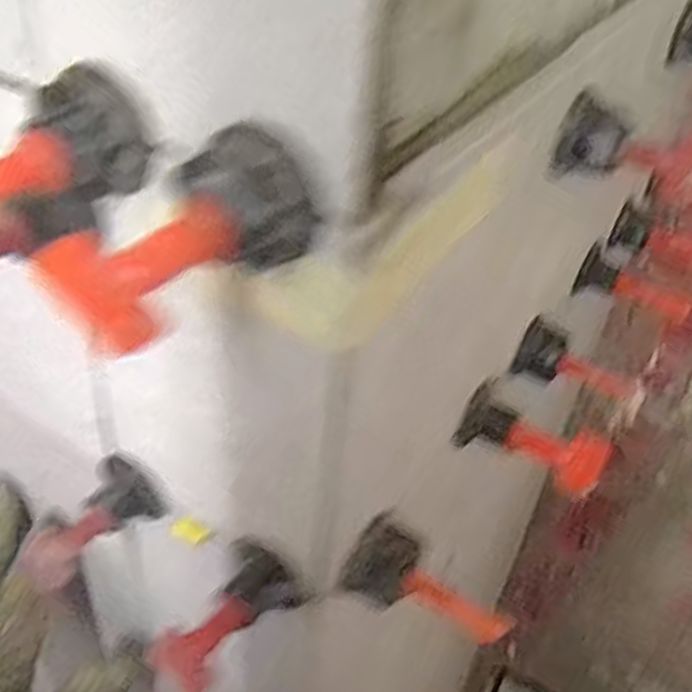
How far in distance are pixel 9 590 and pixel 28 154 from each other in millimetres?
246

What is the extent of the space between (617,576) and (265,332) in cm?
78.8

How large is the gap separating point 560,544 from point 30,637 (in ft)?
2.164

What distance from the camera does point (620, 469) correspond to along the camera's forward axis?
764 millimetres

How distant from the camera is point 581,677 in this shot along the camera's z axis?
995mm

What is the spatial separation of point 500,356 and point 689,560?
0.578 metres

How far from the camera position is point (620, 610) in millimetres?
900

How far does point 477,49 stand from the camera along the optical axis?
21.9 centimetres

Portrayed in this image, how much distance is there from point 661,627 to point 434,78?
0.858 metres

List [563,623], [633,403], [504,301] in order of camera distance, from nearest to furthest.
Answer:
1. [504,301]
2. [633,403]
3. [563,623]

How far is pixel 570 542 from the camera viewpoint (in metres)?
0.864

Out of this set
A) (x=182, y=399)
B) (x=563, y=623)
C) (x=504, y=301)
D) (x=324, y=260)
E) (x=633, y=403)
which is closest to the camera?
(x=324, y=260)

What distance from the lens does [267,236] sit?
6.54 inches

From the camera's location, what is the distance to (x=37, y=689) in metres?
0.349

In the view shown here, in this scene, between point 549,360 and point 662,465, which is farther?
point 662,465

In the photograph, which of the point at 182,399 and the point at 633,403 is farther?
the point at 633,403

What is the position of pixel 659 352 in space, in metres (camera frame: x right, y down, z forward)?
(0.275, 0.006, 0.681)

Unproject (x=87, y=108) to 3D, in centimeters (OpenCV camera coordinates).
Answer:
(-6.1, -5.6, 18.1)

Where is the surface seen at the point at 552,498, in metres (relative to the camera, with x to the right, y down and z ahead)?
(0.225, 0.166, 0.833)

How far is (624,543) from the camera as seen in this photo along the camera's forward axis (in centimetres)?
83.3

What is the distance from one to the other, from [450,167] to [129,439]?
15.9cm

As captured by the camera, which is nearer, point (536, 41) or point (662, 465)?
point (536, 41)

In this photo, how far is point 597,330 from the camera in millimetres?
687
